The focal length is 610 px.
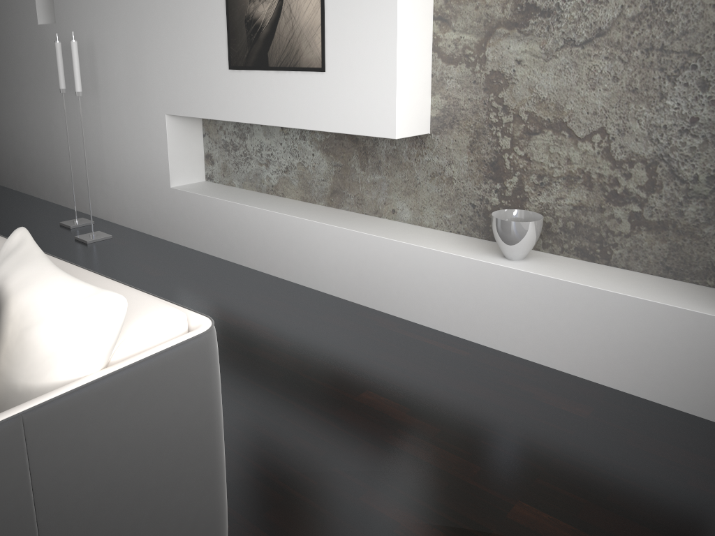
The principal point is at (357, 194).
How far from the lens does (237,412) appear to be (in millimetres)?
2207

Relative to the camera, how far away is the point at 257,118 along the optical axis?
3.42 metres

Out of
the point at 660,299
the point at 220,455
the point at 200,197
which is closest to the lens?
the point at 220,455

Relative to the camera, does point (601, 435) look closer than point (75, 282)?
No

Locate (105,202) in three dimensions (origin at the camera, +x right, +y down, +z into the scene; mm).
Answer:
(-1935, 60, 4712)

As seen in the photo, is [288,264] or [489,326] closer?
[489,326]

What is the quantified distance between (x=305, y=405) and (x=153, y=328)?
3.56ft

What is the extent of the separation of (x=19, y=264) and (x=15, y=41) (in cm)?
471

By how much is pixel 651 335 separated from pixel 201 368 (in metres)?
1.67

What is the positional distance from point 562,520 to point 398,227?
1.66 metres

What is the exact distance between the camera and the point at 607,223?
255 centimetres

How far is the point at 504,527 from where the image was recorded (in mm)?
1668

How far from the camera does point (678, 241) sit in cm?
238

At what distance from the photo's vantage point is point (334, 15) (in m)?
2.94

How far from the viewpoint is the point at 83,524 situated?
1.16 meters

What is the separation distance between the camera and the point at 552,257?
2.69 m

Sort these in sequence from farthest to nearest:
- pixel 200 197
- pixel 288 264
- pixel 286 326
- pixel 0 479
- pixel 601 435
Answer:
pixel 200 197, pixel 288 264, pixel 286 326, pixel 601 435, pixel 0 479

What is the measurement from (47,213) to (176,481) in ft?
13.8

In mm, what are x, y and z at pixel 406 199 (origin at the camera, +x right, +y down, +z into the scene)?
(256, 30, 3197)

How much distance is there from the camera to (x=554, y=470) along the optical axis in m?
1.90

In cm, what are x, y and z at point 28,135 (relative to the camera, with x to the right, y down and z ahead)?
(-290, -51, 541)

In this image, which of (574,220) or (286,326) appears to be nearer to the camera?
(574,220)

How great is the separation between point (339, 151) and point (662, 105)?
1679 mm
